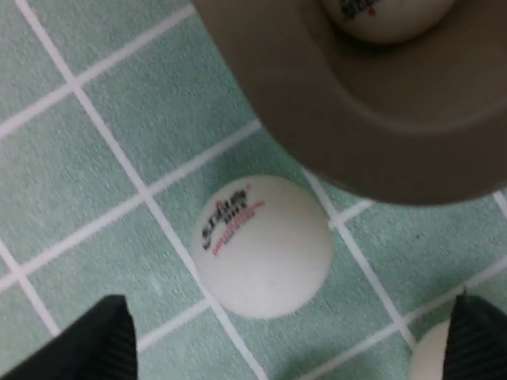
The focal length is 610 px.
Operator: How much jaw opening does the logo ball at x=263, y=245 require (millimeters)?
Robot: roughly 39 millimeters
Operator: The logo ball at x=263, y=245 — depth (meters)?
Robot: roughly 0.159 meters
